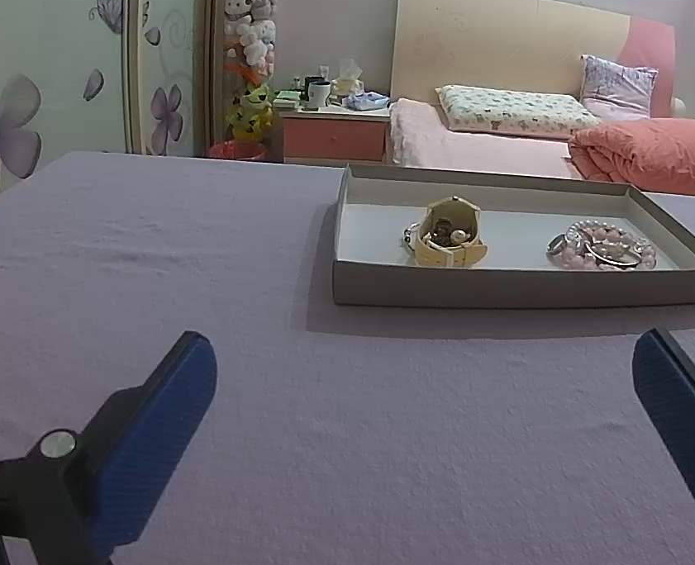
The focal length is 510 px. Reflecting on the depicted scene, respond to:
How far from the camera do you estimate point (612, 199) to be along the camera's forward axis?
511 mm

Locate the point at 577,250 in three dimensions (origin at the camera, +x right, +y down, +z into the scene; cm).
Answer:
(19.9, -2.4, 41.1)

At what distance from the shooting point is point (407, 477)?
23.2 cm

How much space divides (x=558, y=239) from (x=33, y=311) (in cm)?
43.7

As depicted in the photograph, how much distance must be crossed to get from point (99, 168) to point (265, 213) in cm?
26.5

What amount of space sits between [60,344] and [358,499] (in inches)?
8.38

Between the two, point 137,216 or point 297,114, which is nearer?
point 137,216

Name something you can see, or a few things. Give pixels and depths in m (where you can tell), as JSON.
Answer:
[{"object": "coral duvet", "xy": [685, 154], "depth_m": 1.165}, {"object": "nightstand", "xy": [334, 129], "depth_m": 2.061}, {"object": "cream yellow watch", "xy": [449, 235]}, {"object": "shallow grey tray", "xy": [511, 290], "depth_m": 0.343}]

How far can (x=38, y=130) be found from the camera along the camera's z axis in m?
1.035

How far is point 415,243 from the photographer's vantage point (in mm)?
432

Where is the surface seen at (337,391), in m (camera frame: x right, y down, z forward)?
(-0.007, 0.062, 0.283)

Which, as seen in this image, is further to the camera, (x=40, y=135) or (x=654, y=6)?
(x=654, y=6)

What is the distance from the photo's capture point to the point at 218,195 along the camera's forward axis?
51.8 centimetres

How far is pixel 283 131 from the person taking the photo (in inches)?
84.29

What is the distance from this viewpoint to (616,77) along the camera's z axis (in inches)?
79.30

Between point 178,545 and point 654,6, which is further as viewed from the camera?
point 654,6

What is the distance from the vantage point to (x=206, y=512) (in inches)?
8.24

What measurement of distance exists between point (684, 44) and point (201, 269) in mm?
2791
